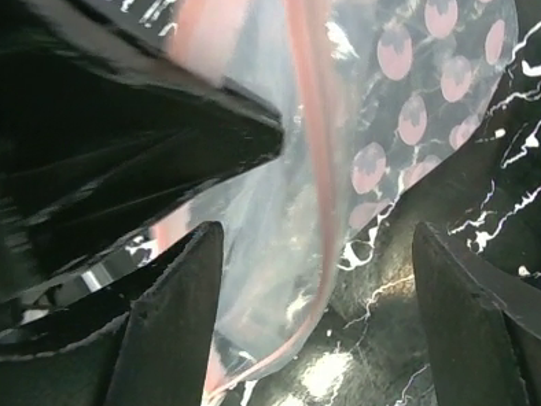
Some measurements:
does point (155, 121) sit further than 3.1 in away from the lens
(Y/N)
Y

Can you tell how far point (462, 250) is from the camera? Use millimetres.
116 mm

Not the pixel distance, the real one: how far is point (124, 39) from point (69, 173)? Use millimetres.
33 mm

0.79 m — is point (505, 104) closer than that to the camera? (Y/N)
Y

